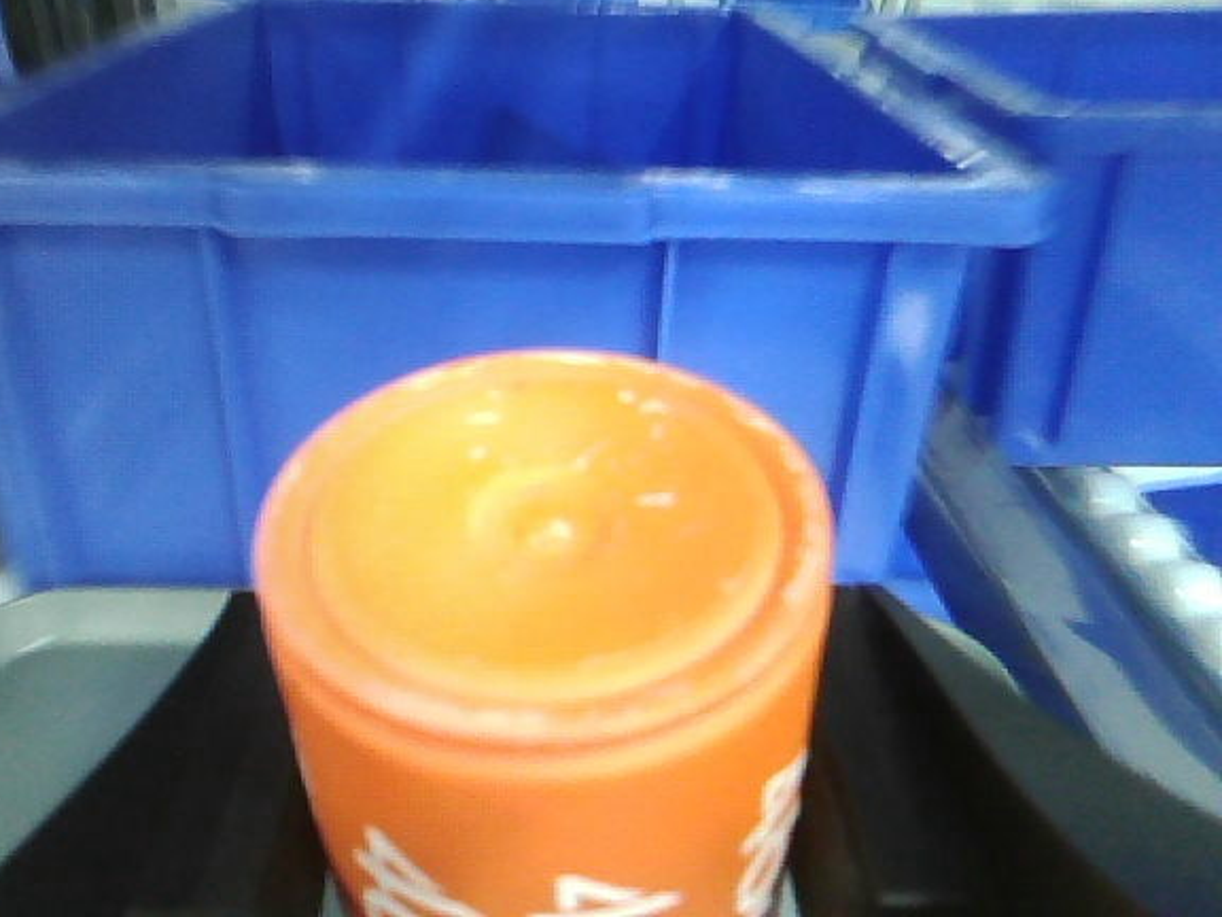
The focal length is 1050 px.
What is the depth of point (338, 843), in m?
0.084
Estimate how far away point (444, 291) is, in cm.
33.9
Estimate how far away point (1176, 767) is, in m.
0.314
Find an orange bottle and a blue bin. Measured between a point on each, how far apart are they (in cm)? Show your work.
Orange bottle: at (546, 565), depth ~ 8.1 cm
Blue bin: at (408, 185), depth ~ 30.8 cm
Difference in the image plane ~ 8.0 cm
Depth difference = 30.8 - 8.1 = 22.7 cm
Distance = sqrt(difference in the image plane**2 + depth difference**2) = sqrt(8.0**2 + 22.7**2) = 24.1 cm
